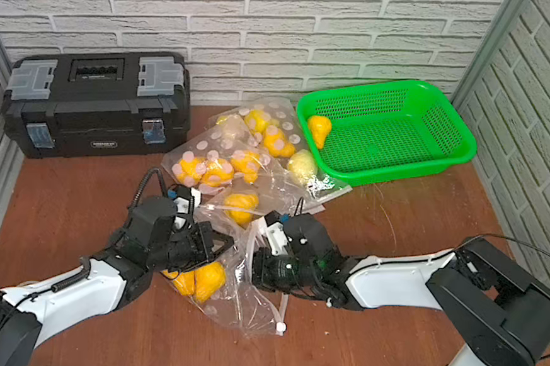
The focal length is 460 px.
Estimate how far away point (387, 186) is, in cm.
107.3
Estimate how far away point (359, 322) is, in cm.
87.1
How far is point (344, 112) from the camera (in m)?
1.169
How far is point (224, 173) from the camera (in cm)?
100.1
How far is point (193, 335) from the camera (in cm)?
85.2
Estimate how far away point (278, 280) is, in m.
0.802
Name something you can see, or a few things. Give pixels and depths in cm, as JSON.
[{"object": "black plastic toolbox", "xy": [98, 104], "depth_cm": 98.4}]
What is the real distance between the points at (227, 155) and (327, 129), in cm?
28.4
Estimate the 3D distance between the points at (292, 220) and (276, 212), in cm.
10.5
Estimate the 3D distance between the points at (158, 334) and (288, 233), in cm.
32.7
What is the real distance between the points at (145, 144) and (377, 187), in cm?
55.0
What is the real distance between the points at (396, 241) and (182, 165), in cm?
49.1
